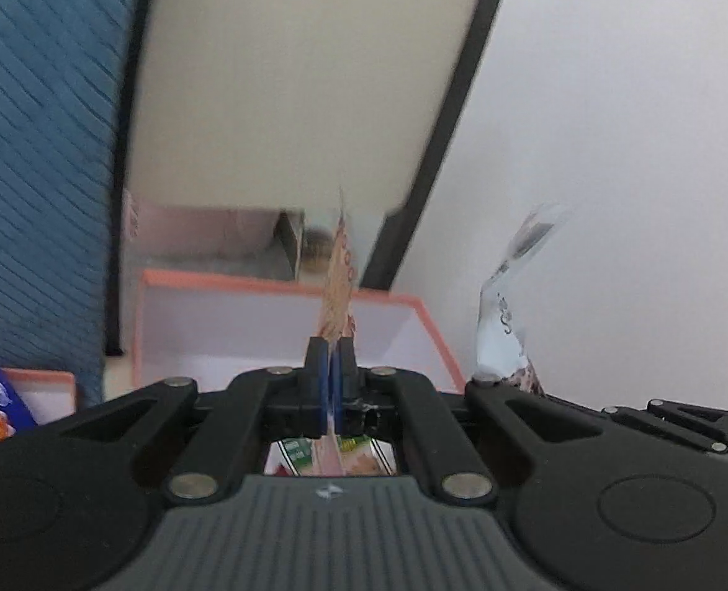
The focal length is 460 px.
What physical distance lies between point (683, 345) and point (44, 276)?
62.0 cm

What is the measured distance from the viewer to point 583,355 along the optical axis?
1.773 feet

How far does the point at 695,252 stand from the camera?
15.92 inches

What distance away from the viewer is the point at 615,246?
49.7 cm

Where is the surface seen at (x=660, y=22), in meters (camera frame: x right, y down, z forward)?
(0.359, -0.307, 0.395)

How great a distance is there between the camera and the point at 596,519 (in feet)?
0.176

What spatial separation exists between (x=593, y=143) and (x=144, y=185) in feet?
1.665

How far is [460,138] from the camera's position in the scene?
0.714 m

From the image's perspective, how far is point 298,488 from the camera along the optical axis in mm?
63

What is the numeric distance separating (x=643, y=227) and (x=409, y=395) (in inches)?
19.11

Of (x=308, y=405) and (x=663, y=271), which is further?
(x=663, y=271)

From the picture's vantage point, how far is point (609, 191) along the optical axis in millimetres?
498

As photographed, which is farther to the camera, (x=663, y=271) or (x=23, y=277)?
(x=663, y=271)

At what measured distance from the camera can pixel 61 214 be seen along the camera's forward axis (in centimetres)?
29.4

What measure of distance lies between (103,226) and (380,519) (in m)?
0.347

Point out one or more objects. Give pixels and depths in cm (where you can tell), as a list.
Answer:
- box (233, 328): 44.9 cm
- clear packet (339, 284)

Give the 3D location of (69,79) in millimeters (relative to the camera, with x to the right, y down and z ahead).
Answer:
(-191, -138, 236)

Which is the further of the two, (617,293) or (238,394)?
(617,293)
